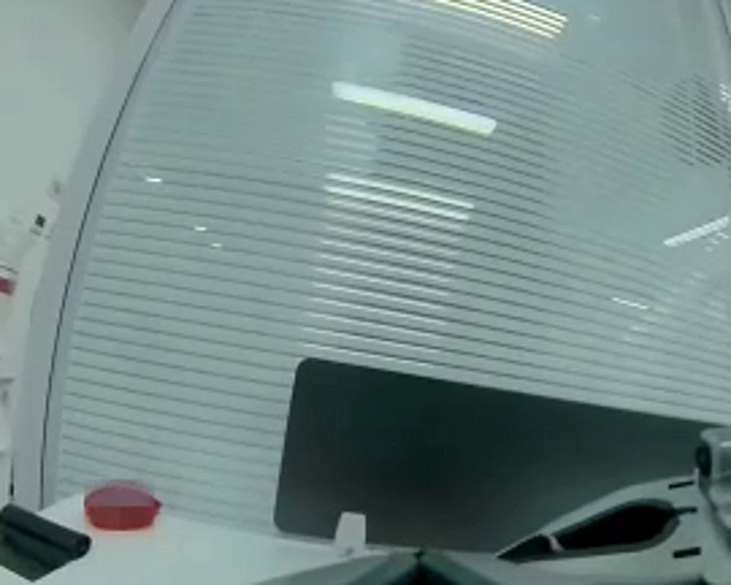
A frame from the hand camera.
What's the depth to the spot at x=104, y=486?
47.6 cm
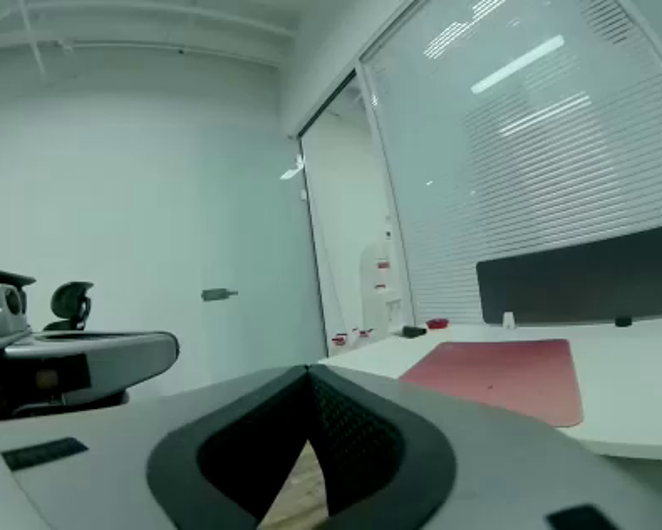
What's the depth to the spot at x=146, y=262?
142.8 cm
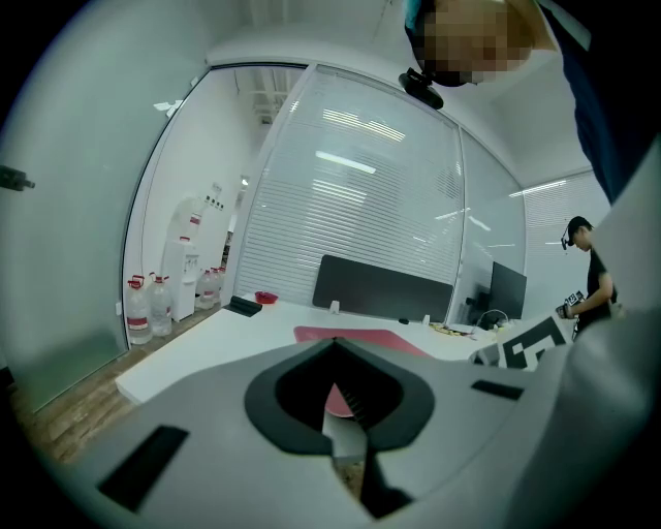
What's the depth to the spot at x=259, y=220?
66.9 cm
